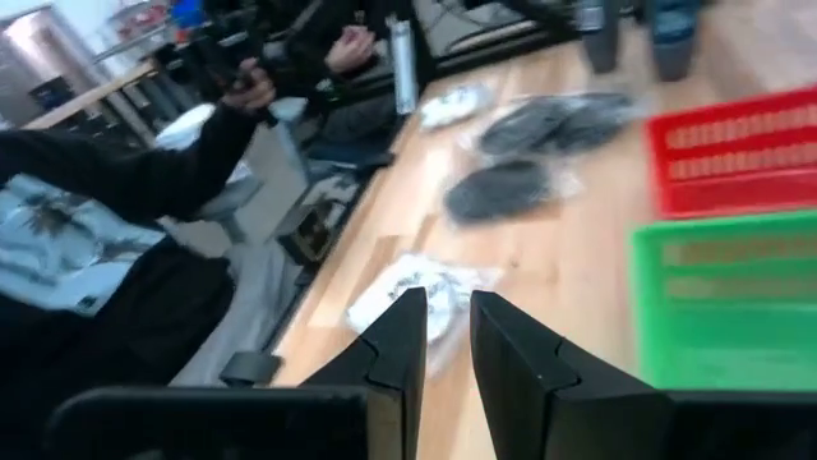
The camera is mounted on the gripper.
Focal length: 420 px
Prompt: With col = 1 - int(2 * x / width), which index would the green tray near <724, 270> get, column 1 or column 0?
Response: column 0

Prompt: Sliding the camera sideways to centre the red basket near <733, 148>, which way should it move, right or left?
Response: right

